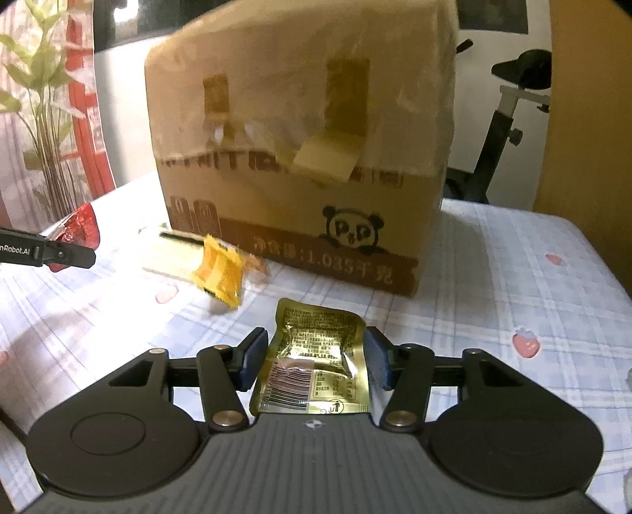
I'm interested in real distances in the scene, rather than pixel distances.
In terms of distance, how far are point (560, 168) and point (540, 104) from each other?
389mm

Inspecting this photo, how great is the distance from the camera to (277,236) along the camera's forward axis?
0.825 ft

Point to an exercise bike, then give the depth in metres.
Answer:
(509, 118), 0.661 metres

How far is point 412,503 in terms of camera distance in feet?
0.11

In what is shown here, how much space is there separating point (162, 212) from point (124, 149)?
893 mm

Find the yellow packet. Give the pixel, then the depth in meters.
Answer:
(219, 272), 0.229 meters

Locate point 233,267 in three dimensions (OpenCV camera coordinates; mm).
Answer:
(-67, 6, 239)

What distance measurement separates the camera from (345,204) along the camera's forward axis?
0.676 ft

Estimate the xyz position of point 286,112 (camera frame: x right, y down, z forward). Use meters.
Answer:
(-0.019, -0.101, 0.185)

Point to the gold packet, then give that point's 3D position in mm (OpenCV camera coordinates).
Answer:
(311, 336), at (-2, 40, 152)

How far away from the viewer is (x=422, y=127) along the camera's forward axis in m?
0.15

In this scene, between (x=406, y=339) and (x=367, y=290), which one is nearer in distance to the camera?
(x=406, y=339)

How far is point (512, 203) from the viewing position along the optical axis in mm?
989

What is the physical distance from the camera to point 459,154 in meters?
1.14

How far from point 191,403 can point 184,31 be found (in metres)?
0.28

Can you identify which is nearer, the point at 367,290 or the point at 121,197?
the point at 367,290

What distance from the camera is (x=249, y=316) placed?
214 millimetres

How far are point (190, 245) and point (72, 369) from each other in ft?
0.51

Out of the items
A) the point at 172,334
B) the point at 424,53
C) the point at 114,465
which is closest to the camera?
the point at 114,465

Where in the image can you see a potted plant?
(35, 99)

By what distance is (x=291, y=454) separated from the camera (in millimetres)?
45
